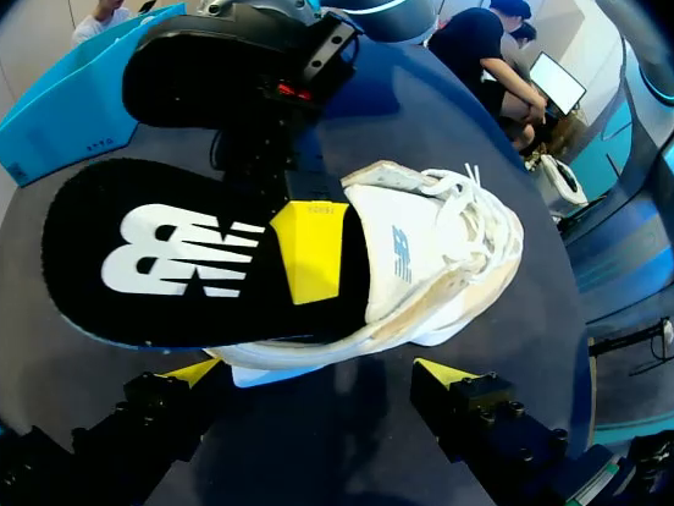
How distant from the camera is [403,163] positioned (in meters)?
0.287

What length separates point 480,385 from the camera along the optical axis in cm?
7.0

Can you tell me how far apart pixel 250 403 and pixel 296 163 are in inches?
6.38

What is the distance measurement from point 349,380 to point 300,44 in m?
0.213

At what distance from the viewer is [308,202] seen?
9.2 cm

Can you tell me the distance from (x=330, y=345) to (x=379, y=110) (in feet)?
1.123

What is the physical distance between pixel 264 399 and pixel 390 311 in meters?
0.121

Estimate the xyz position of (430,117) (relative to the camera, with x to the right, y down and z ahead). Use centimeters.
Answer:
(15.1, -21.6, 35.4)

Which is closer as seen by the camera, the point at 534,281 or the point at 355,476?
the point at 355,476

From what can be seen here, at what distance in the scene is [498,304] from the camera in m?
0.228

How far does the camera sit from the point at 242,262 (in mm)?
86

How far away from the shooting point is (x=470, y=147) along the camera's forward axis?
1.117 feet

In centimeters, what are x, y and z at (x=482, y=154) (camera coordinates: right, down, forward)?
(23.1, -15.6, 33.9)

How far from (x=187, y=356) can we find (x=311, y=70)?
20.0 centimetres

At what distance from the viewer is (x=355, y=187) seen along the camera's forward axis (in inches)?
4.83

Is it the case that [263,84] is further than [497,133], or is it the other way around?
[497,133]

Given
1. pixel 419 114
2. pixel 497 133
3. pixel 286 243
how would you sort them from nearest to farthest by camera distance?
pixel 286 243
pixel 419 114
pixel 497 133

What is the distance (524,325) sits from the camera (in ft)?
0.734

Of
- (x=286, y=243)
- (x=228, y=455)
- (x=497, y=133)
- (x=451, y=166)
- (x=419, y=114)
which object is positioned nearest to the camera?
(x=286, y=243)

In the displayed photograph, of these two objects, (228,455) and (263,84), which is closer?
(263,84)

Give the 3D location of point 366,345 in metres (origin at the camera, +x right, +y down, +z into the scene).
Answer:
(0.013, 0.040, 0.107)

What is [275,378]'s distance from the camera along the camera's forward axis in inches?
6.23

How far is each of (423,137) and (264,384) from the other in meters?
0.347
